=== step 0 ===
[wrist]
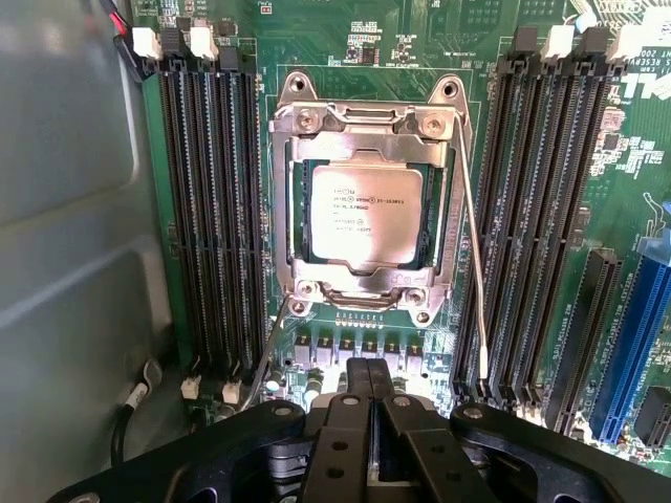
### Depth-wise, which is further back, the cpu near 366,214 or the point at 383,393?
the cpu near 366,214

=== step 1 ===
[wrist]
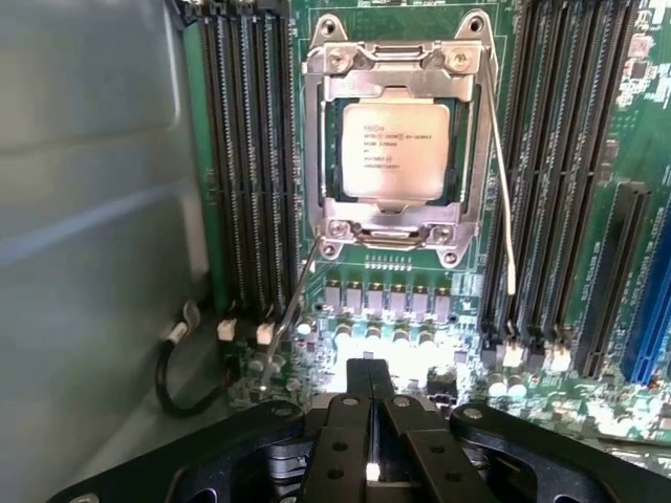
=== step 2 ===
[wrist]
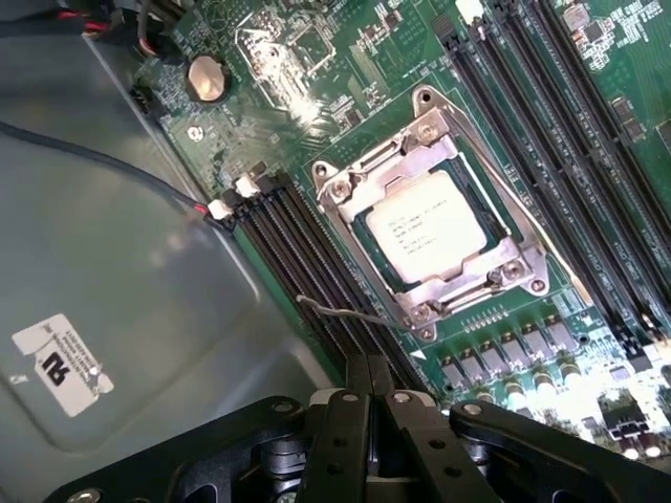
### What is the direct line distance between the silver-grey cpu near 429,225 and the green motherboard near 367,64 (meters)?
roughly 0.074 m

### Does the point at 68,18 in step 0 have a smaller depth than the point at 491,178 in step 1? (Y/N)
Y

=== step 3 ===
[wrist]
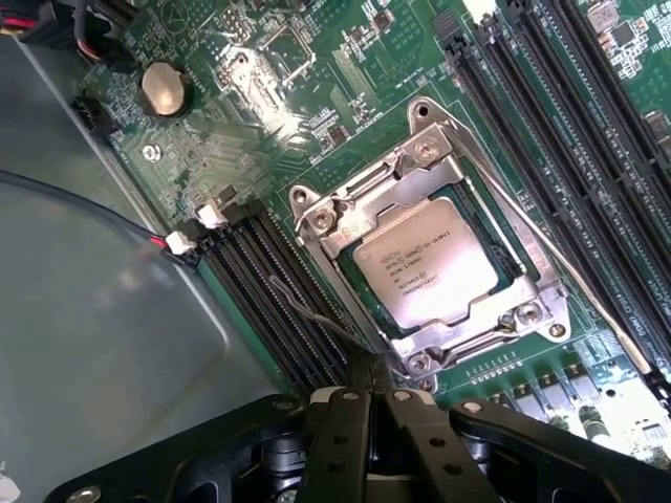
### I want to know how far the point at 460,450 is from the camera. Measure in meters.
roughly 0.083 m

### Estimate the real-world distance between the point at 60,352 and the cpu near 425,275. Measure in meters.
roughly 0.124 m

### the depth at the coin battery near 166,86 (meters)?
roughly 0.165 m

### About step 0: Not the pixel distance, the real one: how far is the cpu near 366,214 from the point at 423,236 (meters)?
roughly 0.025 m

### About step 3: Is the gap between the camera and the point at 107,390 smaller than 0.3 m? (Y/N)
Y

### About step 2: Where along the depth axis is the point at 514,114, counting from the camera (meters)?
roughly 0.161 m

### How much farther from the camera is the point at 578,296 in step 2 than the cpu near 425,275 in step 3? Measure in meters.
0.024 m

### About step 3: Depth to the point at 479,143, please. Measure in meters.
roughly 0.142 m

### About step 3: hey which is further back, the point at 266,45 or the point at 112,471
the point at 266,45

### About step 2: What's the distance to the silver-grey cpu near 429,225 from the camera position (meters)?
roughly 0.181 m

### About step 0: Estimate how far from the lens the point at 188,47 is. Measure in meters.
roughly 0.144 m

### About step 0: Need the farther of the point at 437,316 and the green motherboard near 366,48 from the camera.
the point at 437,316

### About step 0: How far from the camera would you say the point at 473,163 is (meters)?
roughly 0.158 m

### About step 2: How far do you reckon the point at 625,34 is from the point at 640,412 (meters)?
roughly 0.157 m

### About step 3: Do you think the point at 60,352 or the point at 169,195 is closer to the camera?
the point at 60,352

